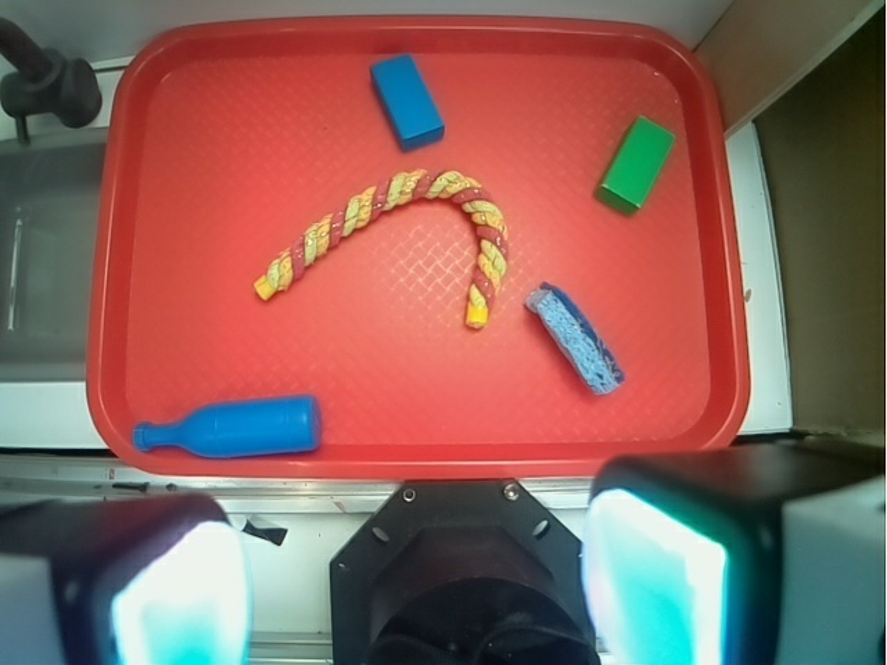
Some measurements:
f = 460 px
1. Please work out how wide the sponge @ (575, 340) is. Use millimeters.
About 22 mm
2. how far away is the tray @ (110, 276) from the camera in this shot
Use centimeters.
About 28.8 cm
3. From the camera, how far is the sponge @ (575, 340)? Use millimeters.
About 266 mm
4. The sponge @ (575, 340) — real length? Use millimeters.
About 74 mm
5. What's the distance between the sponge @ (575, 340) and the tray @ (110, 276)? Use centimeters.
About 29.7 cm
